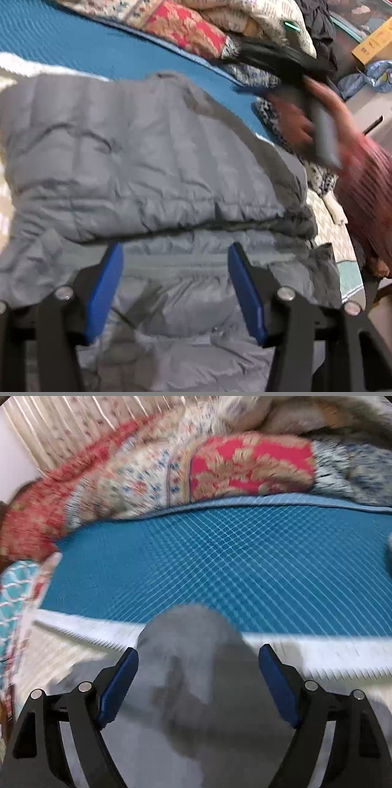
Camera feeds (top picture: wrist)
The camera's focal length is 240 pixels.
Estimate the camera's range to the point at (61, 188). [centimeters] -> Around 14.8 cm
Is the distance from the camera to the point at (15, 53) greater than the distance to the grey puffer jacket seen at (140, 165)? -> Yes
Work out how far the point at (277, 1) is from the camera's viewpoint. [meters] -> Around 0.561 m
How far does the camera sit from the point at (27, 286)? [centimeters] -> Around 11.3 cm
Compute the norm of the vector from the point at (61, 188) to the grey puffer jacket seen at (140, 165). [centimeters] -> Around 7.6 cm
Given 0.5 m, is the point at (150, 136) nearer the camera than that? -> Yes
